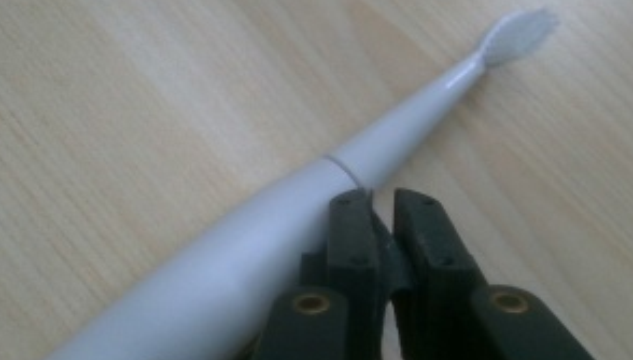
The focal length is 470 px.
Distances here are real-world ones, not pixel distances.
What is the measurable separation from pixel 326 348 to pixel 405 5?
0.410ft

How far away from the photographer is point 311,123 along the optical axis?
133mm

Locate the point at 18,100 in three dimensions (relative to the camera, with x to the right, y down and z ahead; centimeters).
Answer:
(-7.6, -2.0, 12.3)

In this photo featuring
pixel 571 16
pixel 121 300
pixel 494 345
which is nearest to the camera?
pixel 494 345

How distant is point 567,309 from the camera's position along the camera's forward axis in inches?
5.02

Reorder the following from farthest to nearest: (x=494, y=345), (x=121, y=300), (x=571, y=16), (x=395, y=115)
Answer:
(x=571, y=16) > (x=395, y=115) > (x=121, y=300) > (x=494, y=345)

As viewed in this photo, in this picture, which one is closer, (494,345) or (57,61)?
(494,345)

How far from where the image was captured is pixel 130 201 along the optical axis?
0.119 meters

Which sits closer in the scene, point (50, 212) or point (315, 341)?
point (315, 341)

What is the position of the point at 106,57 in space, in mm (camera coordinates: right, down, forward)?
(-57, -33, 130)

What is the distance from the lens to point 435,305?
0.073m

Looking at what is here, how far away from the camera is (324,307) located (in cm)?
6.9

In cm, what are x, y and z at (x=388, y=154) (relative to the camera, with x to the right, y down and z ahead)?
(2.0, -0.7, 12.9)

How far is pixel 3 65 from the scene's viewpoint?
0.410ft

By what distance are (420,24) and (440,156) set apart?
0.046m

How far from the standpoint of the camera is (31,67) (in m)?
0.126

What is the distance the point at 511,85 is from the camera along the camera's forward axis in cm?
14.9

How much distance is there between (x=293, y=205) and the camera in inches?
3.80

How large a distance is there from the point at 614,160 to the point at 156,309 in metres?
0.143

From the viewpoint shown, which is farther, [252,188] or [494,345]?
[252,188]

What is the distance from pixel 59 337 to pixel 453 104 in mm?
120

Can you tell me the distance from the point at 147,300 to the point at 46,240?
0.042 meters

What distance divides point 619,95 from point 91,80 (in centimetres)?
16.6
